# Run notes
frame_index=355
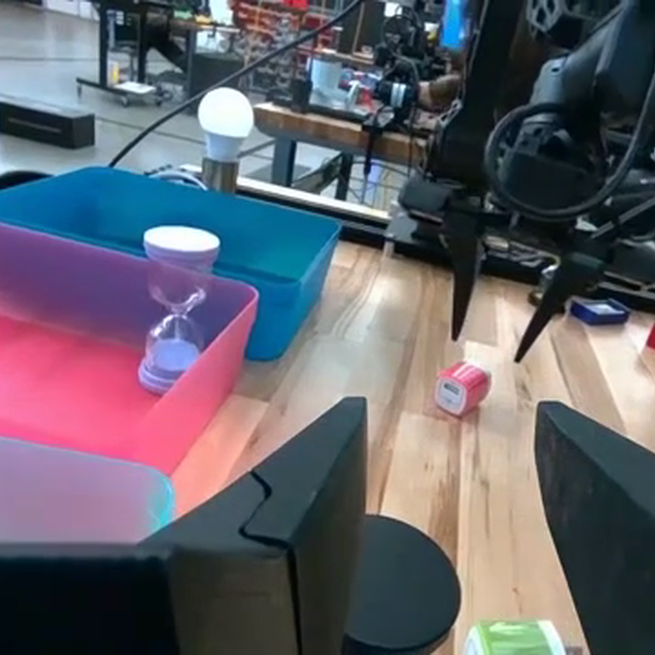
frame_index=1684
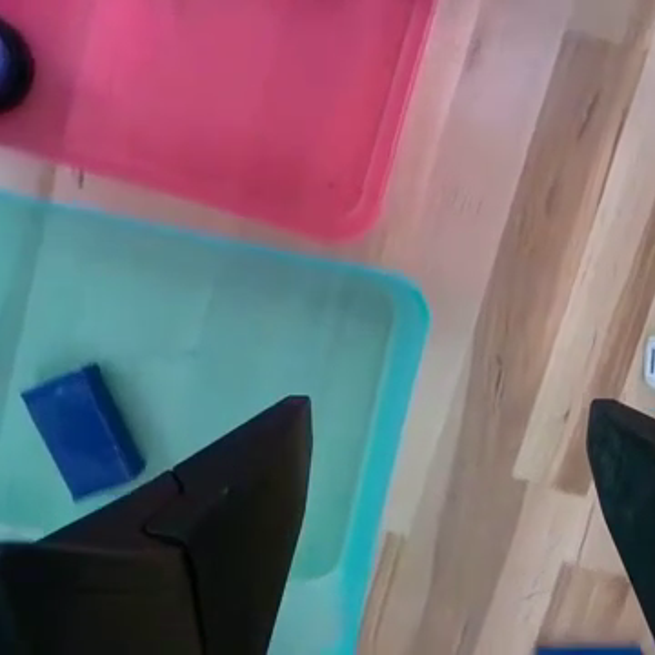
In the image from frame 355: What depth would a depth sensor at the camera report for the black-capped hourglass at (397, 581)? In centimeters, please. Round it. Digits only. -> 16
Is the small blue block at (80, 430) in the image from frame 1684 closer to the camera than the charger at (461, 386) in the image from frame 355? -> yes
